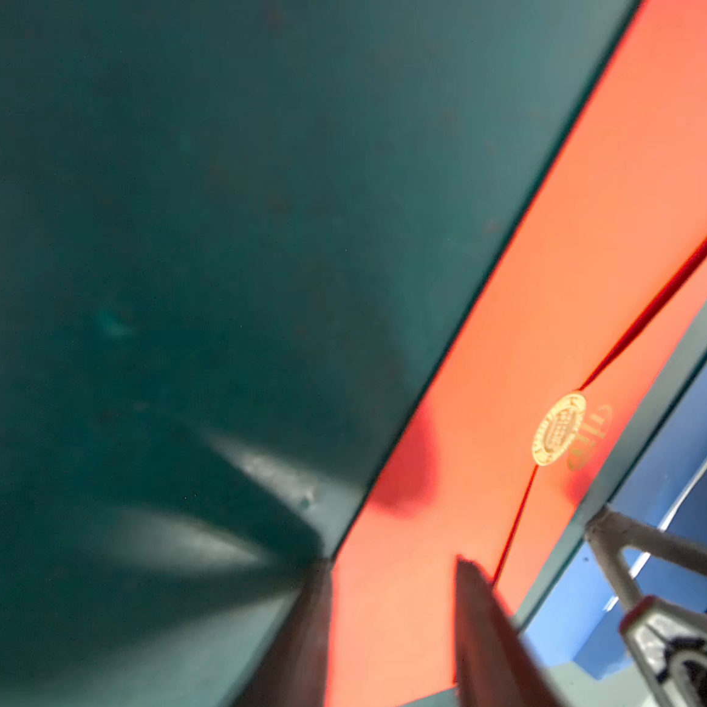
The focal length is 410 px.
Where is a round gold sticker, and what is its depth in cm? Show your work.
Pixel: (559, 426)
Endpoints: (538, 465), (579, 392)
Span in the image = √((579 - 538)² + (465 - 392)²) = 84 px
Real span ≈ 2.6 cm
Depth = focal length · real span / span in the image = 410 · 2.6 / 84 = 12.7 cm
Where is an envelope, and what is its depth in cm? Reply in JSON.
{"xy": [653, 195], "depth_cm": 11.0}
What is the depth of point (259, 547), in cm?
8.3
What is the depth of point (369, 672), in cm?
12.6
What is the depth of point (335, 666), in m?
0.11
